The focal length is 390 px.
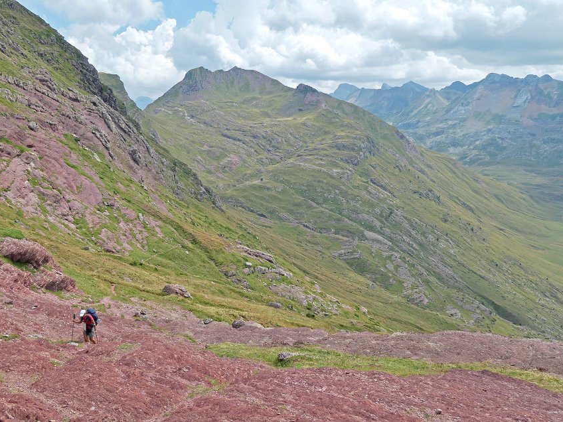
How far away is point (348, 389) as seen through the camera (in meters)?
31.8

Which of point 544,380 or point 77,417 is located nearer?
point 77,417

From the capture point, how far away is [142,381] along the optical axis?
26.6 meters

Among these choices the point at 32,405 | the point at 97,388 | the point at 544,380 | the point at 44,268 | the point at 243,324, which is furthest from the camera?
the point at 243,324

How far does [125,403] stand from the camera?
23246 millimetres

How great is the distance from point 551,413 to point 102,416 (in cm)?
3385

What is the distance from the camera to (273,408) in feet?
82.9

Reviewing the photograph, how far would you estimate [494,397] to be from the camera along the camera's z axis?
114 feet

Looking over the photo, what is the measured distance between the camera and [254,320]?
7231 centimetres

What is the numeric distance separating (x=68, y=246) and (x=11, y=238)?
2797 cm

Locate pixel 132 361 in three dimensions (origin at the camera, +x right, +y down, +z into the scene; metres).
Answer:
(-11.56, 11.68, 29.06)

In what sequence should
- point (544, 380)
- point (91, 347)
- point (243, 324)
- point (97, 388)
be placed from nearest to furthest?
point (97, 388) < point (91, 347) < point (544, 380) < point (243, 324)

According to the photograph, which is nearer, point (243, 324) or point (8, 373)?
point (8, 373)

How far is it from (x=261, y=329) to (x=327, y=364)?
68.9 feet

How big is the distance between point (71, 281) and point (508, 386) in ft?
164

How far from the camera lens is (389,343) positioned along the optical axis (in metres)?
51.5

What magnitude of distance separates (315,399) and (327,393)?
2.28m

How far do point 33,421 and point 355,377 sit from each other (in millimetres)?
25807

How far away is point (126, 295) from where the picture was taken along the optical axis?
188ft

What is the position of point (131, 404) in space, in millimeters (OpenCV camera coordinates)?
(-9306, 11994, 23288)

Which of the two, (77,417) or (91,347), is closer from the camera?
(77,417)

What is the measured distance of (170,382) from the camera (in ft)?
92.0

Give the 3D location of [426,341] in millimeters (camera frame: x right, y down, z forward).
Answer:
(18836, 17104, 52066)
